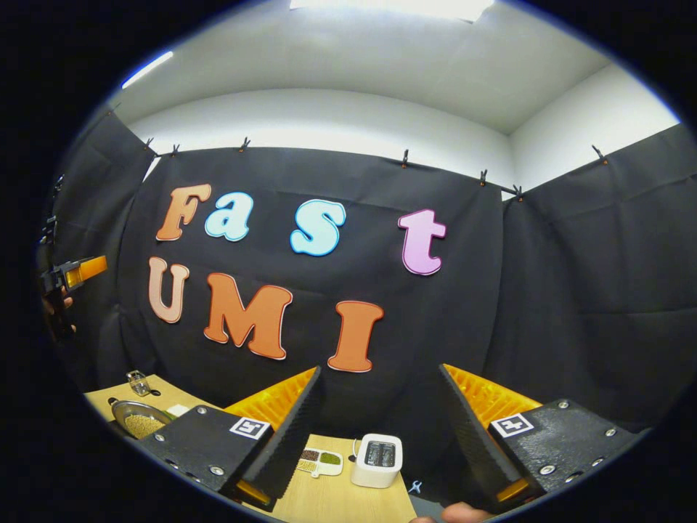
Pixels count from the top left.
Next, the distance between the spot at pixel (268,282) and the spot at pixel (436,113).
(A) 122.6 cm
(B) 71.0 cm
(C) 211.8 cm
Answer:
C
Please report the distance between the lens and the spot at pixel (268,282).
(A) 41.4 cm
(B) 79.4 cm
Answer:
B
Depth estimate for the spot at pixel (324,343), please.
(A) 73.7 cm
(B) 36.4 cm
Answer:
A
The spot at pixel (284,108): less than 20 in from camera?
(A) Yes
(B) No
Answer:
B
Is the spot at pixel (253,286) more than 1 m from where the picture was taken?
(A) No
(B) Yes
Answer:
A
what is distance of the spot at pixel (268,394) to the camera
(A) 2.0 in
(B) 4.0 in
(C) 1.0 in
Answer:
B
